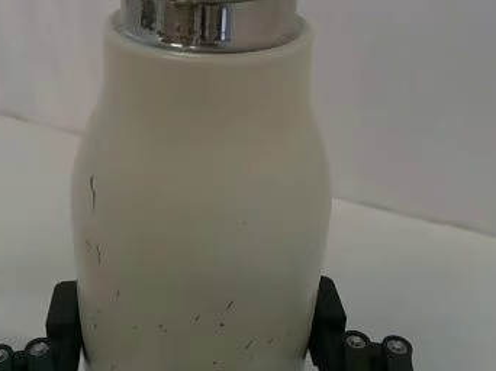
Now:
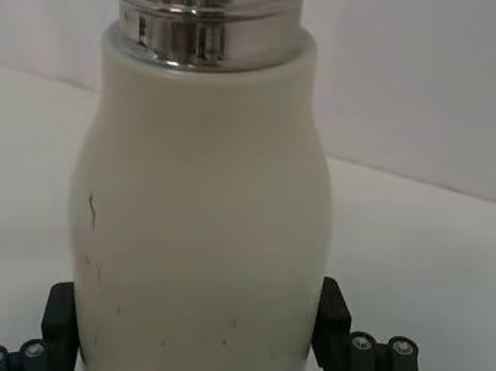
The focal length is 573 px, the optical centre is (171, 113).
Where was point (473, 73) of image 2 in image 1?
[392, 94]
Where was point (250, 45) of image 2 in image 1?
moved
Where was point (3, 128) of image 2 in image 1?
out of view
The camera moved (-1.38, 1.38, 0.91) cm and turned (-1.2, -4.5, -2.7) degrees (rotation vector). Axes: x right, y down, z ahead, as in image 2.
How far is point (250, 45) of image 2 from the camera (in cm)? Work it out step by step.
Same point in image 1: it moved, so can't triangulate
Depth ≈ 11.2 cm
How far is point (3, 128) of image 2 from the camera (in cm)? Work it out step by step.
Same point in image 1: out of view, so can't triangulate
Depth ≈ 49.9 cm
